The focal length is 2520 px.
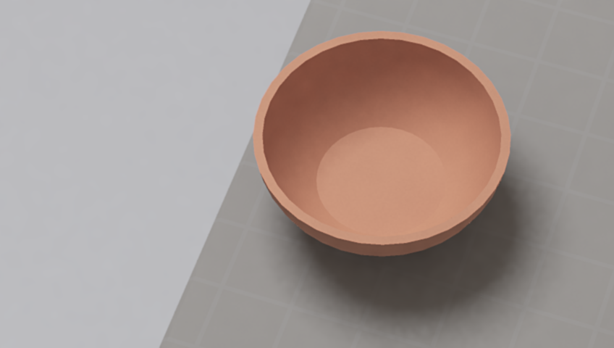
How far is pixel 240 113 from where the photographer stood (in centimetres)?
195.5

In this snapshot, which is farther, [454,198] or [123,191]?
[123,191]

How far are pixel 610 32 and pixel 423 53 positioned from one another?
0.251 feet

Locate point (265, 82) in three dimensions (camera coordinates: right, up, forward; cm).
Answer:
(-3.3, 7.2, 197.0)

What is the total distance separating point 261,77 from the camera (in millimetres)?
1973

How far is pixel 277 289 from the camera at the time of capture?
0.816 metres

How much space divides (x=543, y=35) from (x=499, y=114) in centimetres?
6.5

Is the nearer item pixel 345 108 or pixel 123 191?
pixel 345 108

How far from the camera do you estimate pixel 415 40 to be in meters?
0.832

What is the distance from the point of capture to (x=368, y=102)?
845mm

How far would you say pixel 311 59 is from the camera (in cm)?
83.0

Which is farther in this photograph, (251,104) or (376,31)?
(251,104)

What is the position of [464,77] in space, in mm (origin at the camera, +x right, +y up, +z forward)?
(52, 32, 829)

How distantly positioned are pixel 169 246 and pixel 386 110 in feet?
3.458

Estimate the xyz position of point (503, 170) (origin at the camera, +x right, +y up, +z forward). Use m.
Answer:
(0.063, 0.001, 0.803)

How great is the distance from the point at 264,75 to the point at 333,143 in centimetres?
113.4

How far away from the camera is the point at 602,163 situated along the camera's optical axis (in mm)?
841

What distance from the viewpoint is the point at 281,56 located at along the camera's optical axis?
1.984m

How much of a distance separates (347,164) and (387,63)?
36 mm

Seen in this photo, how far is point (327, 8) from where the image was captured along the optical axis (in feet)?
2.882

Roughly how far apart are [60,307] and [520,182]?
1060 millimetres
